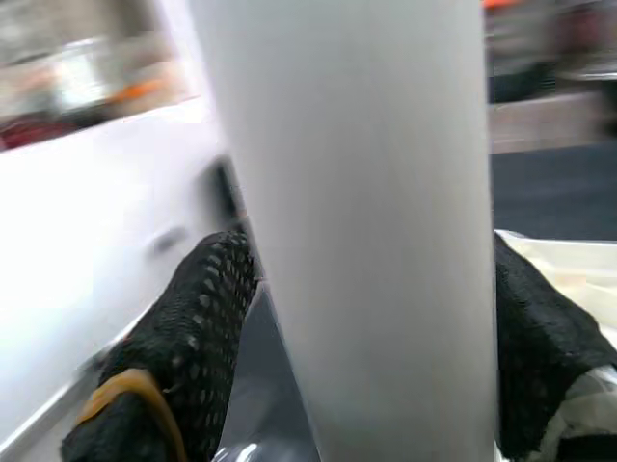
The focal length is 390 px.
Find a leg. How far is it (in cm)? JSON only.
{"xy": [358, 220], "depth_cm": 5.4}
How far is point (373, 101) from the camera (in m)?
0.054
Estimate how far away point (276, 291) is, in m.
0.060
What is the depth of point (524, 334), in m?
0.060
